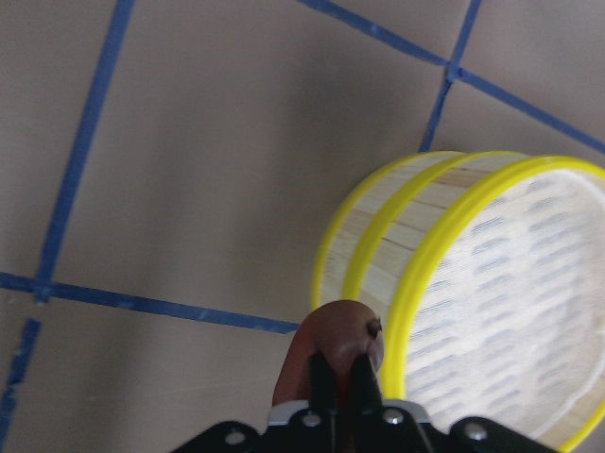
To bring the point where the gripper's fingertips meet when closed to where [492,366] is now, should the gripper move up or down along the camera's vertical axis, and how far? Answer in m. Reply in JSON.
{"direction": "down", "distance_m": 0.042}

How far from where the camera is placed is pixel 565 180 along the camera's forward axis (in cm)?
28.8

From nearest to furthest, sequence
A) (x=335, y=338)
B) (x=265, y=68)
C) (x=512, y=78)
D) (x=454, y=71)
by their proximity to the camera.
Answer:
(x=335, y=338)
(x=265, y=68)
(x=454, y=71)
(x=512, y=78)

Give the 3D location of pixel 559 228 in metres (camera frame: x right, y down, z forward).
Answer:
(0.179, 0.000, 0.309)

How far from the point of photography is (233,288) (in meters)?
0.328

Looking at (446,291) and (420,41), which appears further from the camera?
(420,41)

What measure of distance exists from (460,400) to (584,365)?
0.115 meters

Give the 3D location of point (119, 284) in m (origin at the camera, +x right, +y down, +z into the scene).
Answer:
(-0.126, 0.038, 0.298)

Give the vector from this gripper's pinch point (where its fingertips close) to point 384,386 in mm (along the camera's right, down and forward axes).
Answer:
(31, 30, 82)

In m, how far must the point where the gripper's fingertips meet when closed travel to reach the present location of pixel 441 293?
0.146

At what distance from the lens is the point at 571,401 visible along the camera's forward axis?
33.6 cm

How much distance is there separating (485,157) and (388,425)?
21.7cm

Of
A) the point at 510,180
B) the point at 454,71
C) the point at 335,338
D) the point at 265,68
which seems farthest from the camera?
the point at 454,71

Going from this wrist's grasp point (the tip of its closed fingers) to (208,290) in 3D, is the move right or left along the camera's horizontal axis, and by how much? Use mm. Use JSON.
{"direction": "left", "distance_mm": 83}

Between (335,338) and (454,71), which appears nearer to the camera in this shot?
(335,338)

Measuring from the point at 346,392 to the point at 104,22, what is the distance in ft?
0.845

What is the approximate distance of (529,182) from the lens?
281 millimetres

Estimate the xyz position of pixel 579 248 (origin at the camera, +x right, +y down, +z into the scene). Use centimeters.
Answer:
(20.1, 1.5, 32.1)

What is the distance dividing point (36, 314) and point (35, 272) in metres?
0.029

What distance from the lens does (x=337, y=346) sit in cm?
14.9

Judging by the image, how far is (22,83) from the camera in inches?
10.17

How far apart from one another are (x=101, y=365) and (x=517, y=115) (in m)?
0.397

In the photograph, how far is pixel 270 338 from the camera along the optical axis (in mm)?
346

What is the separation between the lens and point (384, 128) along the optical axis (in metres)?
0.348

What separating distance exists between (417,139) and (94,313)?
0.908 ft

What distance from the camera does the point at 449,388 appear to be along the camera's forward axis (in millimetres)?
303

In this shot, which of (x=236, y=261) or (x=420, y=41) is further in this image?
(x=420, y=41)
